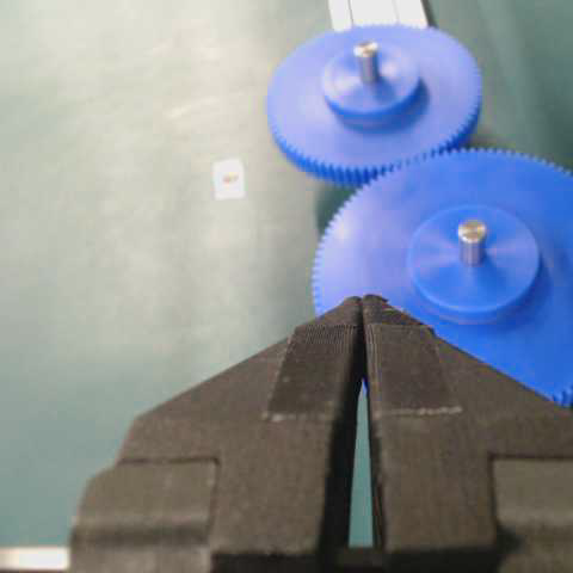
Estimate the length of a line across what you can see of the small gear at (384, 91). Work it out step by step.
True size: about 12.3 cm
Endpoints: (273, 136), (472, 57)
Size in the image = sqrt((472 - 273)^2 + (136 - 57)^2) = 214 px
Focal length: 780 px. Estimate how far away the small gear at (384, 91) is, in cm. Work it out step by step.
Depth = focal length * true size / size in the image = 780 * 12.3 / 214 = 44.8 cm
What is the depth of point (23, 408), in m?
0.41
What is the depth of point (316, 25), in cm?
55.6
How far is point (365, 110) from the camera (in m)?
0.41
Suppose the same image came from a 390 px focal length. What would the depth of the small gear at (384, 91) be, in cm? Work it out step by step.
Depth = focal length * true size / size in the image = 390 * 12.3 / 214 = 22.4 cm
